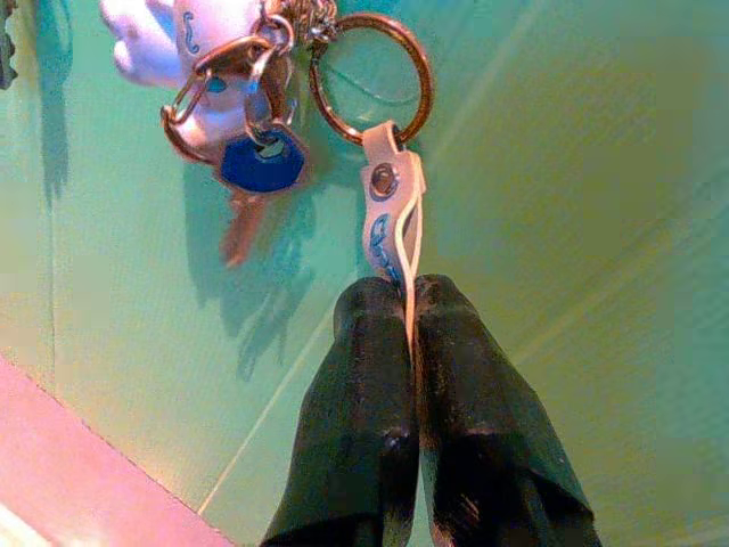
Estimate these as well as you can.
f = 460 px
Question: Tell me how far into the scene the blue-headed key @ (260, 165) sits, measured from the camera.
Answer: 0.111 m

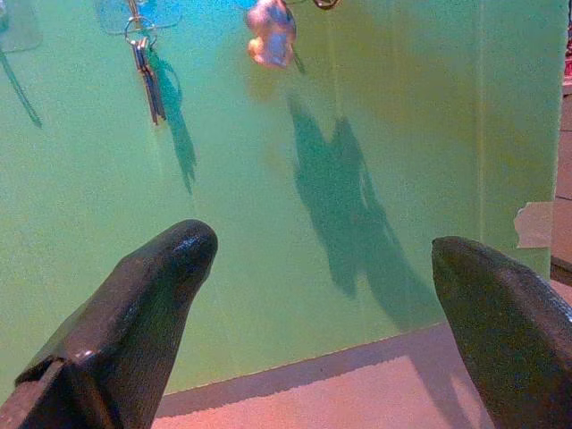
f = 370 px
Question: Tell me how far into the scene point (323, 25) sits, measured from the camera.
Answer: 0.254 m

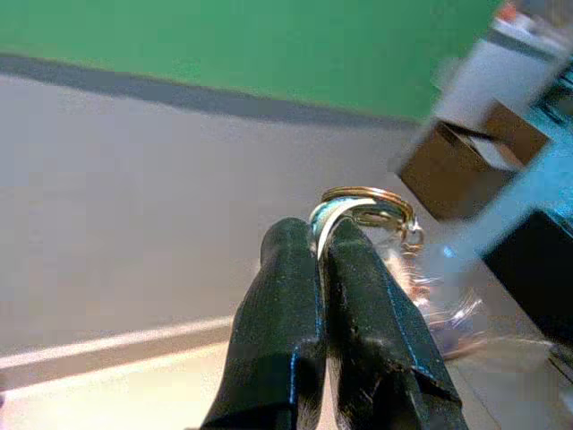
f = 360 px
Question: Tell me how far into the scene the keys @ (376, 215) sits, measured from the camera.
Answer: 0.106 m

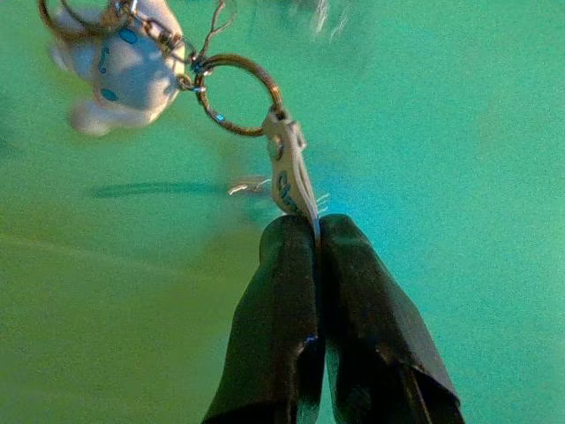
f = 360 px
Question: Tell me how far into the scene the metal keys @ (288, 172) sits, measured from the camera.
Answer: 0.096 m

